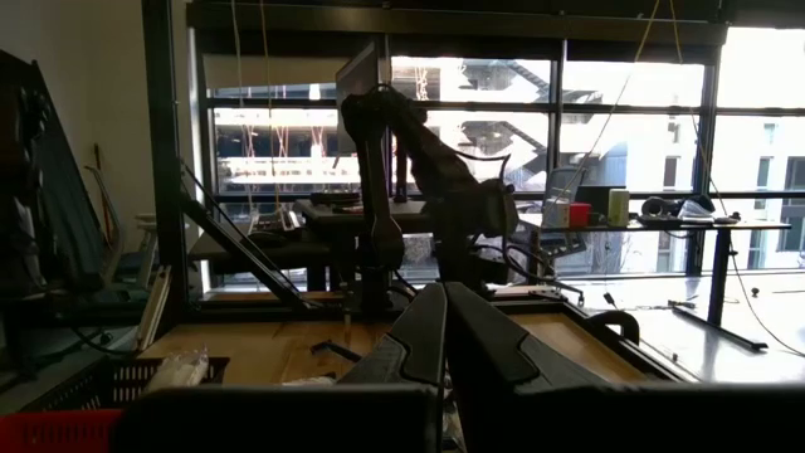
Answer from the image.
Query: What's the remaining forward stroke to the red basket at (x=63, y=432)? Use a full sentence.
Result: Counting only the direction the gripper points, the red basket at (x=63, y=432) is ahead of the jaw tips by 0.172 m.
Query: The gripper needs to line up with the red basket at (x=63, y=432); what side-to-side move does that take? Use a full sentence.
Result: Centering the tool tip on the red basket at (x=63, y=432) calls for a sideways translation of 0.315 m left.
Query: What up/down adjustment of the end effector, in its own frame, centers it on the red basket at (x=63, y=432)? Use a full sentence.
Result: Relative to where the jaws point in the wrist view, the red basket at (x=63, y=432) is 0.237 m down.
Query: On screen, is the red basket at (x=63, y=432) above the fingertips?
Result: No.
